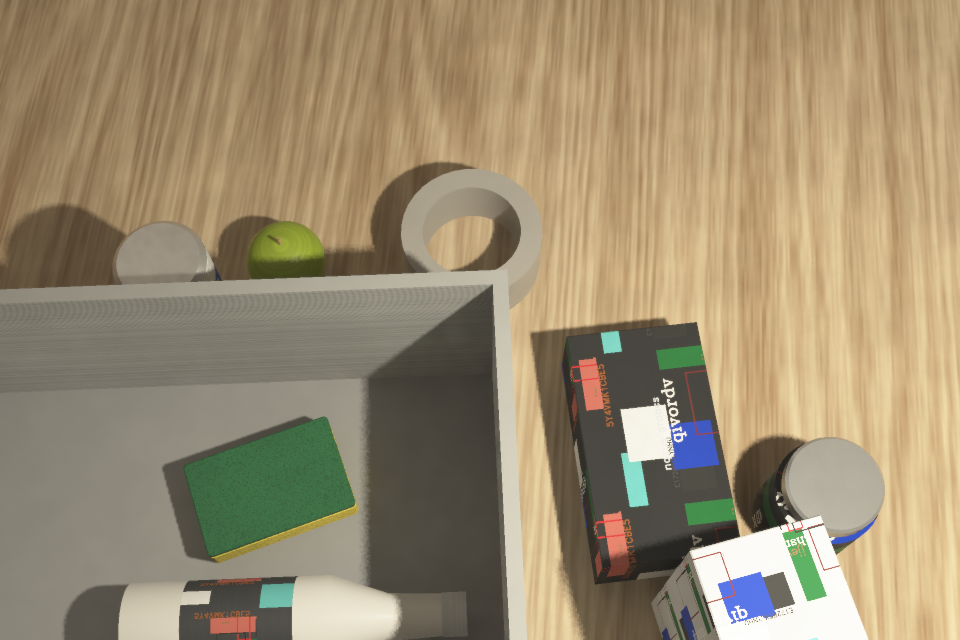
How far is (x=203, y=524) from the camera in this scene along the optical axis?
85.4cm

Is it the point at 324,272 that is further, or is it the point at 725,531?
the point at 324,272

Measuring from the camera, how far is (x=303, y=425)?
882 mm

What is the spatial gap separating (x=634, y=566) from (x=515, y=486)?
0.476 ft

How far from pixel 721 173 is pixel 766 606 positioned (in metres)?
0.43

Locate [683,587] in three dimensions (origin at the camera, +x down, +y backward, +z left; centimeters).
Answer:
(16.4, -73.6, -12.5)

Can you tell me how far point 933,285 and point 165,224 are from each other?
595 mm

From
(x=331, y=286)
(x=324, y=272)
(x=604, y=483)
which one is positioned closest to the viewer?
(x=331, y=286)

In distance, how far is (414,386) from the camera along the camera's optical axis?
92.3cm

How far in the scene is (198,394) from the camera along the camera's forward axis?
0.92 m

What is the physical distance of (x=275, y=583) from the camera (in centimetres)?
81.6

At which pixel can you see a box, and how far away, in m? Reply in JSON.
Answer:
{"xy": [646, 449], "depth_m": 0.840}

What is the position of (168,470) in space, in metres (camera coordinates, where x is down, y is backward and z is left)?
(0.113, -0.899, 0.233)

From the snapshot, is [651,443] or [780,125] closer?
[651,443]

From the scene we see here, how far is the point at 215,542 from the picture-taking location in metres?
0.85

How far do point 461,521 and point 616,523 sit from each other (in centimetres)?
12.4

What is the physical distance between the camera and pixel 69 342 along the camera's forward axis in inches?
32.87

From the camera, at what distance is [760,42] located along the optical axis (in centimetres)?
104.6
